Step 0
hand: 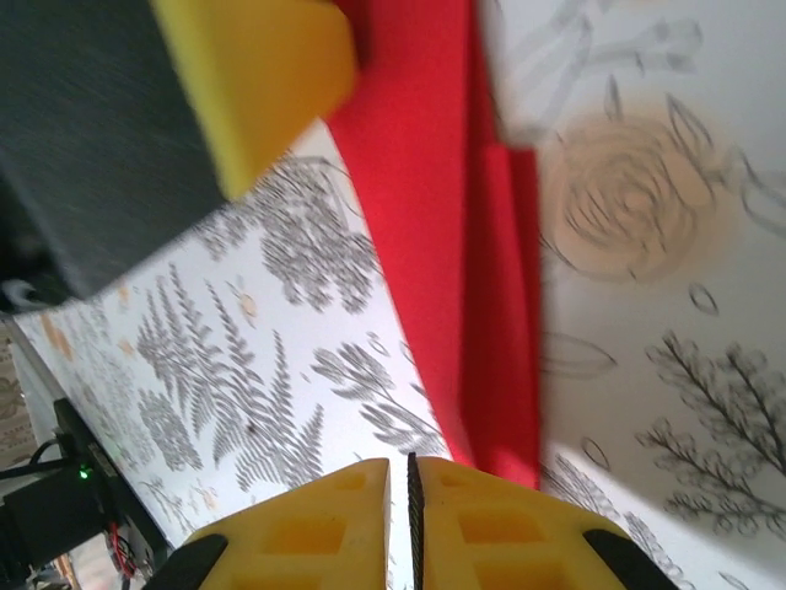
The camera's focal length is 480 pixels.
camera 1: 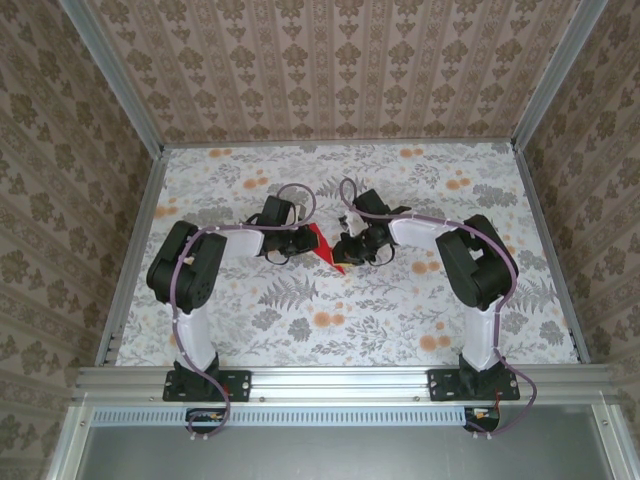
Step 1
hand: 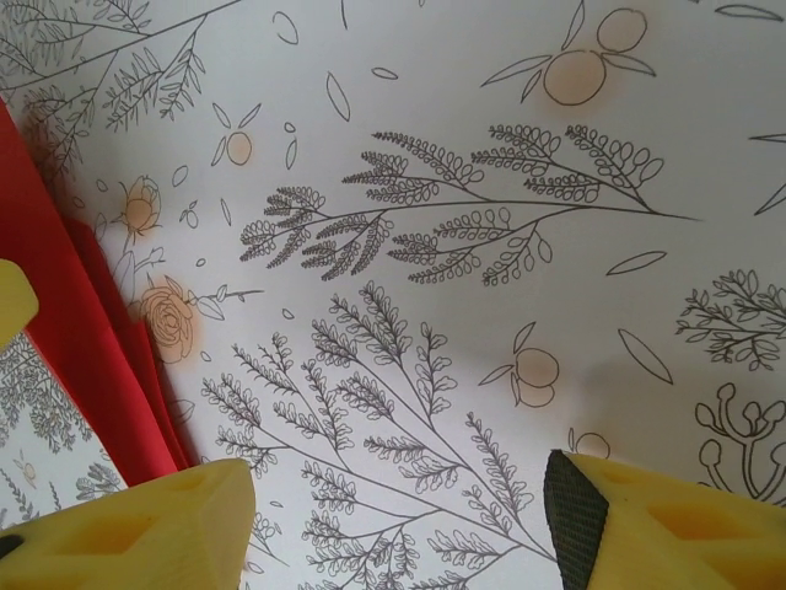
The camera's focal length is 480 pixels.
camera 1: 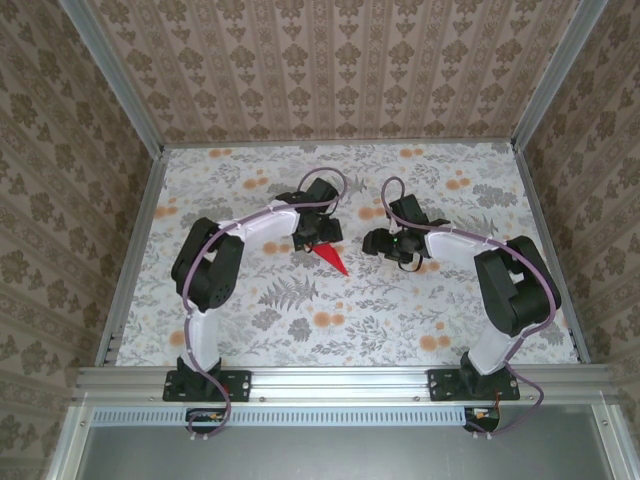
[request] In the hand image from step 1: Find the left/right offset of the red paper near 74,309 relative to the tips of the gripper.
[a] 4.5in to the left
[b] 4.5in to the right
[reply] [a] 4.5in to the left
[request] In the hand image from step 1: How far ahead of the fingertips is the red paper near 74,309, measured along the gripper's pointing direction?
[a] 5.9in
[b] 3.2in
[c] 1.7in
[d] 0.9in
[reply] [b] 3.2in
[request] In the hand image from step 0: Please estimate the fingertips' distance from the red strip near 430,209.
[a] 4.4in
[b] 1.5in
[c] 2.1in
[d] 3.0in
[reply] [c] 2.1in
